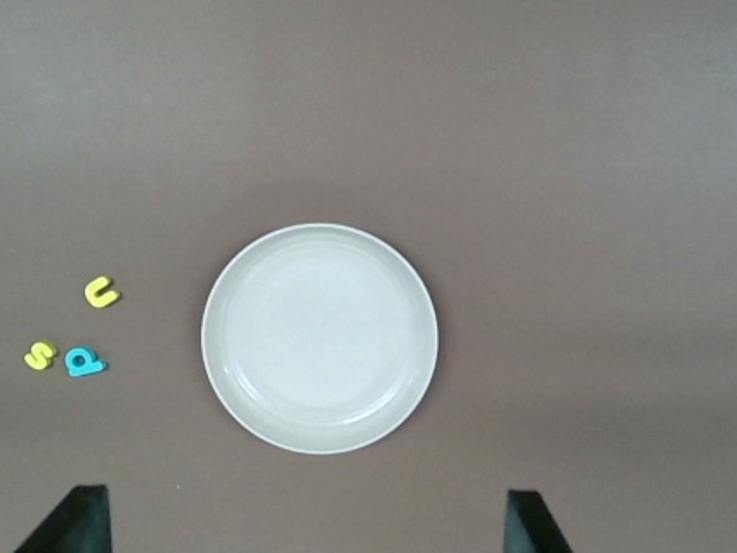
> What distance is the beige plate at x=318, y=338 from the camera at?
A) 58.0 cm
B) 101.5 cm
A
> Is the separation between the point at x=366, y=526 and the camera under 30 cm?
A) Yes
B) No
B
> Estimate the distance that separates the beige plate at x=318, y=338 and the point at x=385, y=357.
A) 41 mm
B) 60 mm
B
